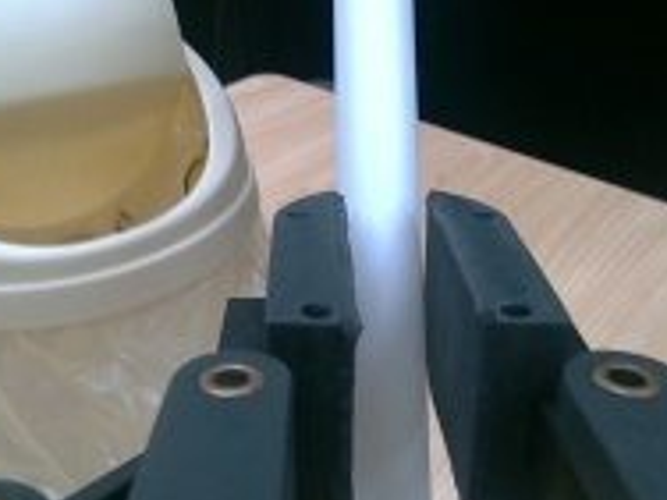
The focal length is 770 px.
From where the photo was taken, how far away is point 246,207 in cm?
26.3

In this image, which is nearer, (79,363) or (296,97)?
(79,363)

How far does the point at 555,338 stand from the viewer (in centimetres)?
7.7

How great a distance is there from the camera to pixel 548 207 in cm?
50.8

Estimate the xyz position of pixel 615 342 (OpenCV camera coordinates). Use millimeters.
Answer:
(143, 47, 400)

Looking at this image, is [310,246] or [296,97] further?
[296,97]

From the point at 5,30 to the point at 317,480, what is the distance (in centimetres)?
18.5

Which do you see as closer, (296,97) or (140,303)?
(140,303)

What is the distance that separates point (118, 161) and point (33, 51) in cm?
4.7

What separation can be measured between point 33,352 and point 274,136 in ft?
1.278

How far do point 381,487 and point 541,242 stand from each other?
0.392 m

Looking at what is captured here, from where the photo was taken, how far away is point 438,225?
98 millimetres

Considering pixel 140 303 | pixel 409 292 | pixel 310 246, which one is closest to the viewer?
pixel 310 246

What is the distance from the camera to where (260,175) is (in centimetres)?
54.3

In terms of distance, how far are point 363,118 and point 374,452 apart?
0.176 ft

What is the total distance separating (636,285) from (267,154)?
271mm

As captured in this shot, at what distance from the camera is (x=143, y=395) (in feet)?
0.778

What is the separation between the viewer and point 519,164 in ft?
1.821

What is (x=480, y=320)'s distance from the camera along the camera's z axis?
78 millimetres

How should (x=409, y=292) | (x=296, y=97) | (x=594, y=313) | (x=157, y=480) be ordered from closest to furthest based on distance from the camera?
(x=157, y=480) → (x=409, y=292) → (x=594, y=313) → (x=296, y=97)

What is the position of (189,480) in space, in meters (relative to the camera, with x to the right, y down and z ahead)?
(-0.011, 0.017, 0.059)

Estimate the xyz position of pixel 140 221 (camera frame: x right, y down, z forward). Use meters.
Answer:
(-0.068, -0.010, 0.266)

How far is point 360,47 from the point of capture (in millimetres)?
131
